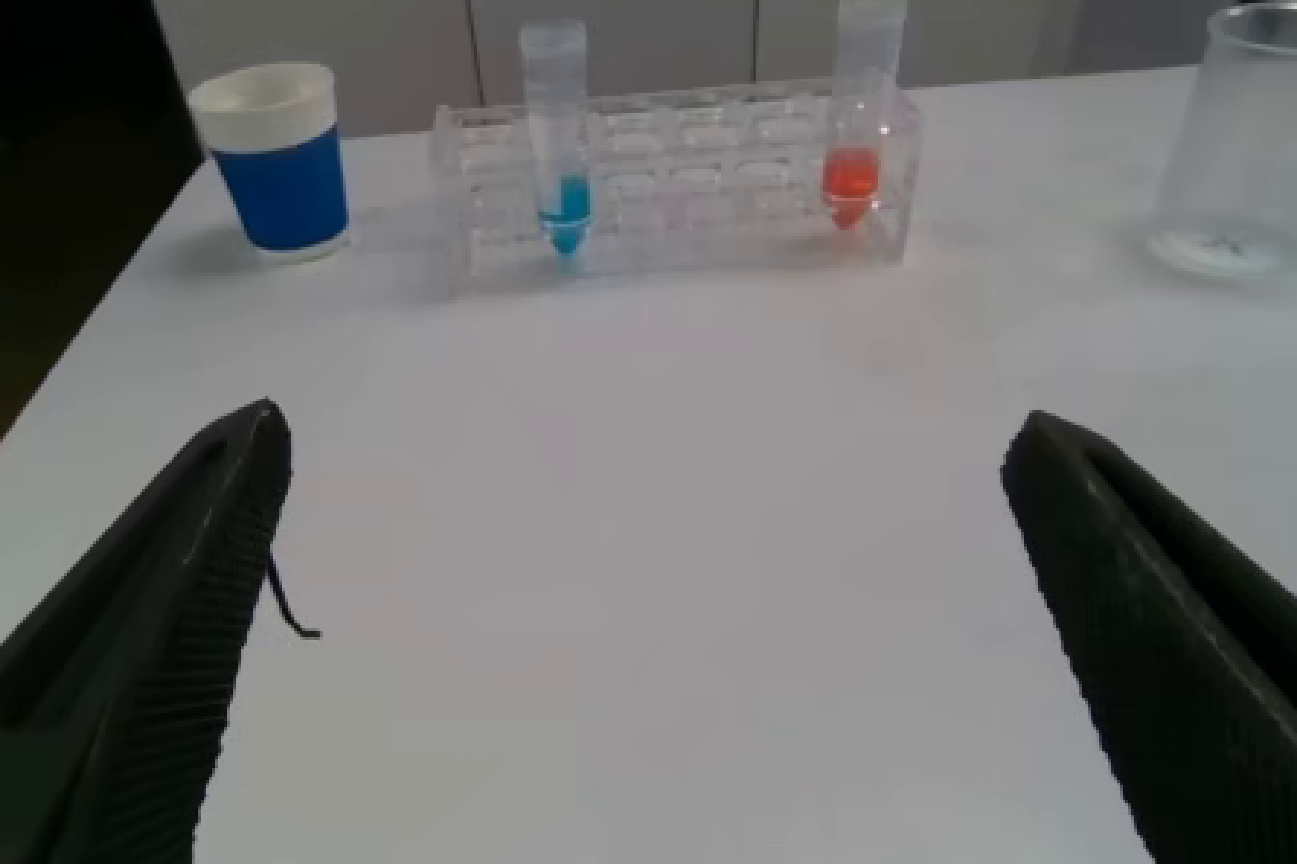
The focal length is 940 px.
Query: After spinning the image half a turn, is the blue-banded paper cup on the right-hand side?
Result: Yes.
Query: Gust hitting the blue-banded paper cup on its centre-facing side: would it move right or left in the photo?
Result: Left.
